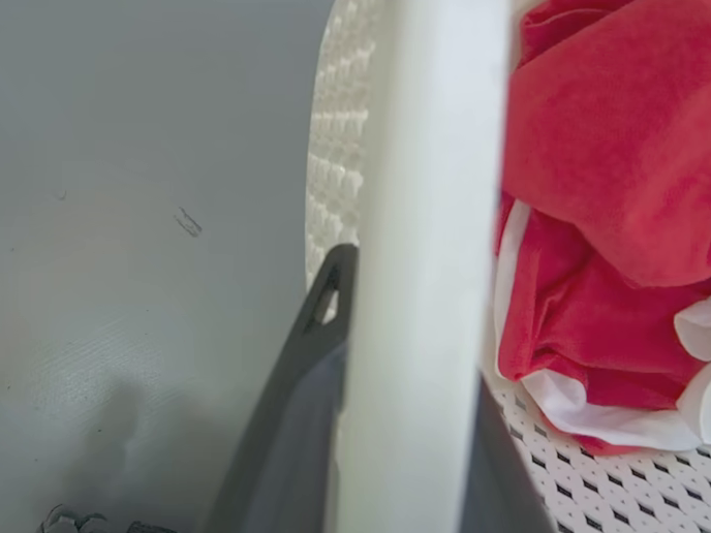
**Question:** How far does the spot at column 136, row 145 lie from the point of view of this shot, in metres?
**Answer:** 0.360 metres

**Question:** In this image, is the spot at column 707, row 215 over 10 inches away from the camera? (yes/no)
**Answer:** no

